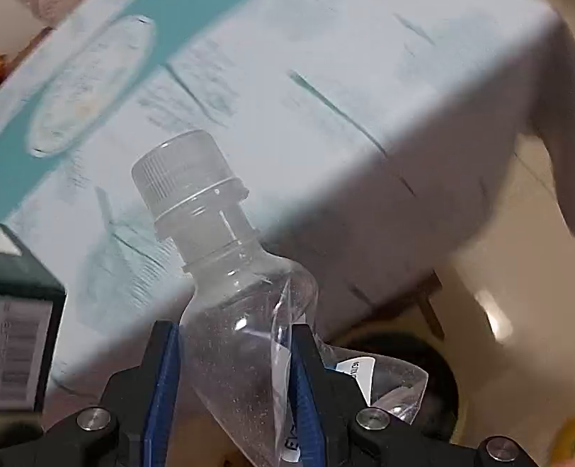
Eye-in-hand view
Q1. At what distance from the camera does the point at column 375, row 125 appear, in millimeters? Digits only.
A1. 257

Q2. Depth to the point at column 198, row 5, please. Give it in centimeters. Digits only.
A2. 41.5

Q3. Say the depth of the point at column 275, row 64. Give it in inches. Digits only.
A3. 12.4

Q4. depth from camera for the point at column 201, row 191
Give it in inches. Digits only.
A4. 5.8

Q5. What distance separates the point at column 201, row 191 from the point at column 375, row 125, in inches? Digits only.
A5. 5.8

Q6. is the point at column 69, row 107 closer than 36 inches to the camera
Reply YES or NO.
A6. YES.

